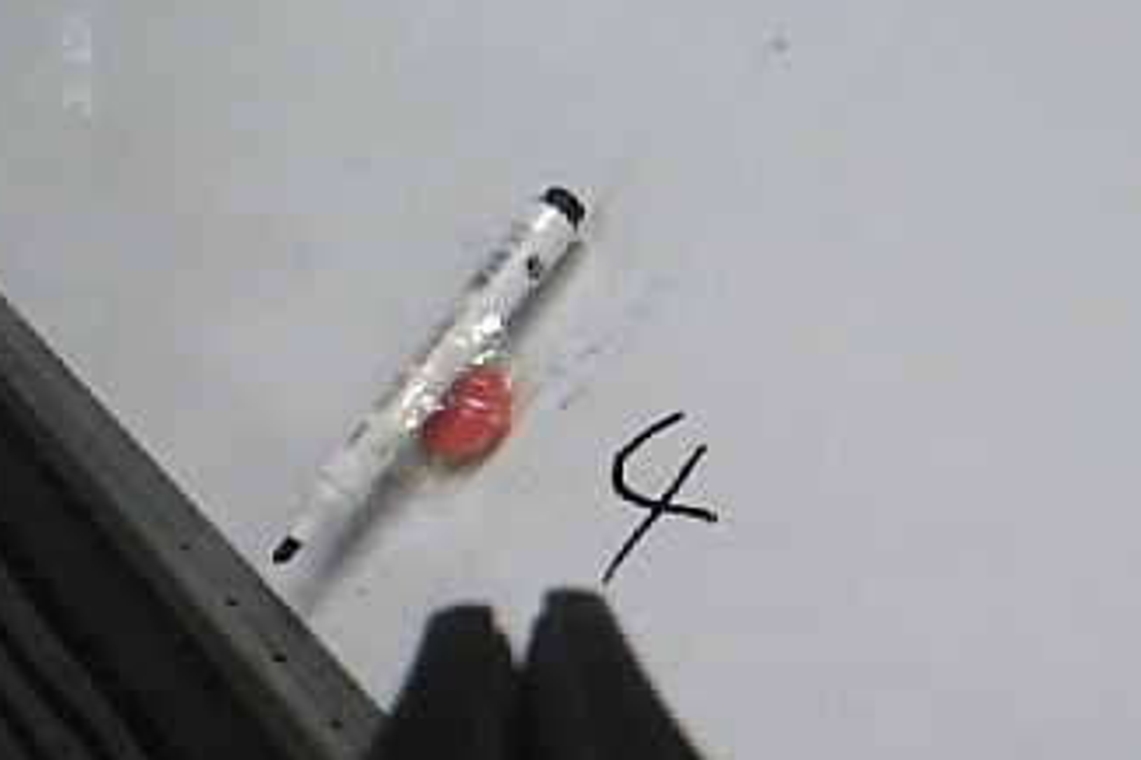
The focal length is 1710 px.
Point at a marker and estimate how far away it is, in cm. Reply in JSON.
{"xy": [537, 243], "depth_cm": 49.1}
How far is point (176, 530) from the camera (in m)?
0.52
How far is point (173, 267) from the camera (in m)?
0.60
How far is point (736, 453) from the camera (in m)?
0.42
